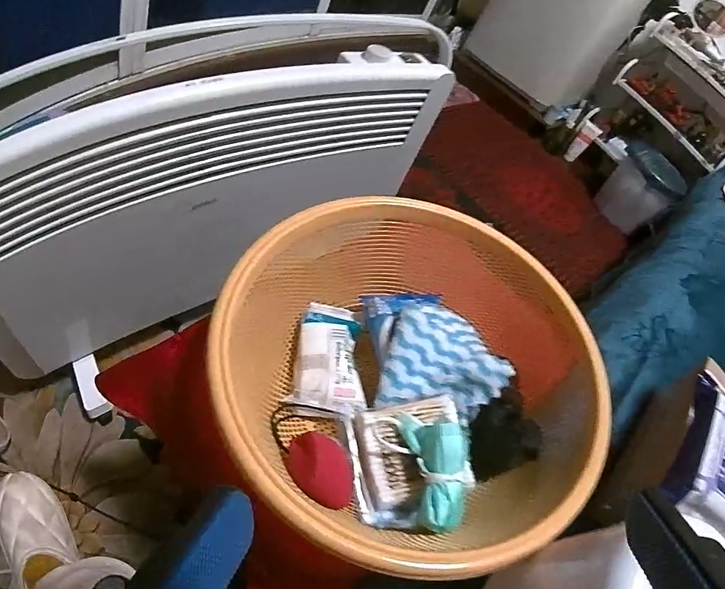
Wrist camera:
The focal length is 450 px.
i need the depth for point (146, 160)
It's 46.3 cm away.
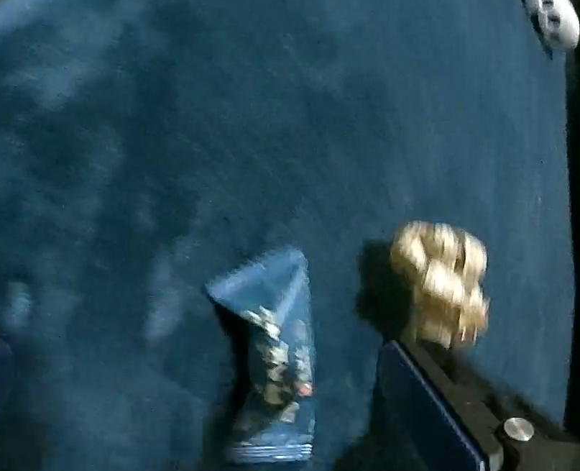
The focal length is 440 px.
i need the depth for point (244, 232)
It's 17.0 cm away.
